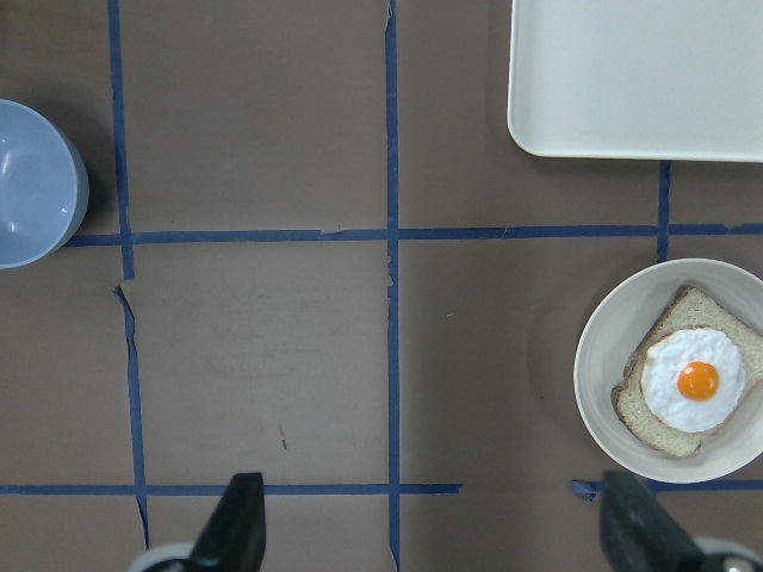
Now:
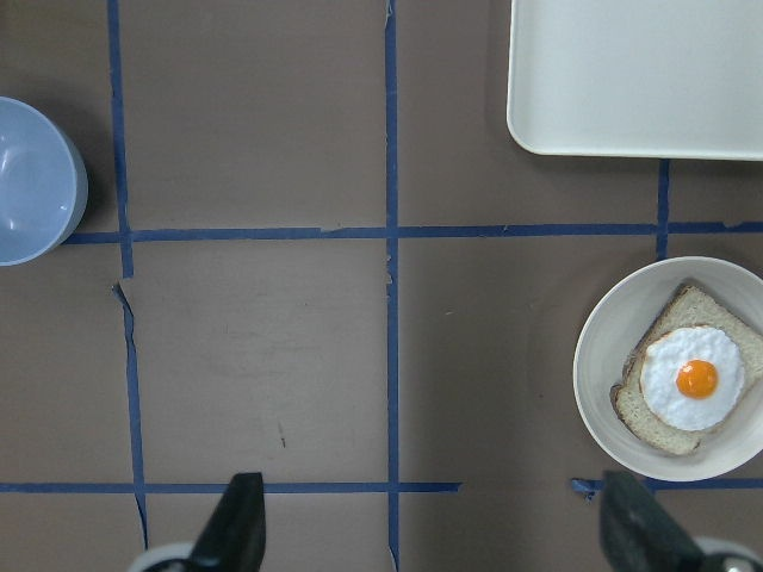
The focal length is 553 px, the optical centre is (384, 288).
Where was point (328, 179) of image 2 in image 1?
[329, 181]
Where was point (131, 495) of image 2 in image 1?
[132, 496]
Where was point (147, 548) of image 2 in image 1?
[147, 549]
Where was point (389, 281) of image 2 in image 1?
[389, 283]
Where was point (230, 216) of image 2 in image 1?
[231, 218]
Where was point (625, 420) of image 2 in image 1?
[626, 421]
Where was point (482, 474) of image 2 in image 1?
[483, 476]
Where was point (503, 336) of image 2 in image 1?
[504, 338]
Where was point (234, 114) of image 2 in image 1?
[234, 117]
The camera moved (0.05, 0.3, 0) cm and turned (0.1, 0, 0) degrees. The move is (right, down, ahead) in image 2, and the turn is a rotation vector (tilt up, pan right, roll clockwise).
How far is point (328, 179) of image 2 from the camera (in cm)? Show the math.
Match in image 1: (329, 181)
Lens distortion: small
Without the rotation = (329, 181) rotated by (-0.1, 0, 0) degrees = (329, 182)
Shift in y = 182 − 179 = 3 px, too small to triangulate
Estimated depth ≈ 49.0 cm
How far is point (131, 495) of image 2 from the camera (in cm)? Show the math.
Match in image 1: (132, 496)
Lens distortion: small
Without the rotation = (132, 496) rotated by (-0.1, 0, 0) degrees = (132, 497)
Shift in y = 497 − 495 = 2 px, too small to triangulate
Estimated depth ≈ 52.4 cm
